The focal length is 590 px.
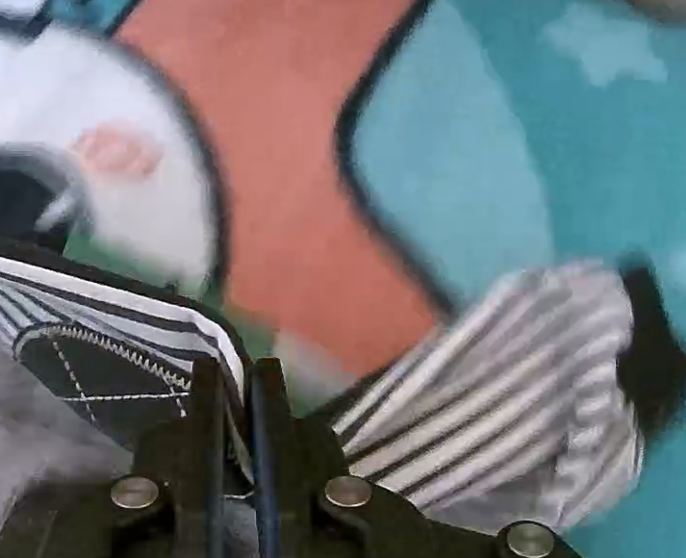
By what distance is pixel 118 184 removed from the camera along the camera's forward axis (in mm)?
237

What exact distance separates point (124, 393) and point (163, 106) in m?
0.15

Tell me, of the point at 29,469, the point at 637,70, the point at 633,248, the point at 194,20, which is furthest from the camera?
the point at 194,20

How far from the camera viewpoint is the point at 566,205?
22.0cm

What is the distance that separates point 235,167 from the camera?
0.23m

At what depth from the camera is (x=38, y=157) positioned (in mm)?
245

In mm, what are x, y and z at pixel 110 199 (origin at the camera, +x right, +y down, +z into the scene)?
(-98, -33, 234)

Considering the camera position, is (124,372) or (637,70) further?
(637,70)

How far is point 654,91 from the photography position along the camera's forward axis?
0.756ft

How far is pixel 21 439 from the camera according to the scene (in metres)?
0.19

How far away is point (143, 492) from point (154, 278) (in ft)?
0.50

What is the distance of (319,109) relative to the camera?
23.9cm

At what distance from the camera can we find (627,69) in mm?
235

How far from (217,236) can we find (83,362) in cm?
9.2

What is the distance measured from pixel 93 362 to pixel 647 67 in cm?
25.4

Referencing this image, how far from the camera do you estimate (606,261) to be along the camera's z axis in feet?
0.70

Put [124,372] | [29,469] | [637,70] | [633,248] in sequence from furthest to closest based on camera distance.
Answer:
1. [637,70]
2. [633,248]
3. [29,469]
4. [124,372]

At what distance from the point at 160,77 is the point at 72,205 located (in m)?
0.07

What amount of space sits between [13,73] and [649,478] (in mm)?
346

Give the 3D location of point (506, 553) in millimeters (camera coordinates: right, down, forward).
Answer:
(24, 38, 74)

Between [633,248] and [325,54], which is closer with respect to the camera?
[633,248]

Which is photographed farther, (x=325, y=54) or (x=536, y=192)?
(x=325, y=54)

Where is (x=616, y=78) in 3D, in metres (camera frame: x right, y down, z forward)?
(0.125, -0.084, 0.233)
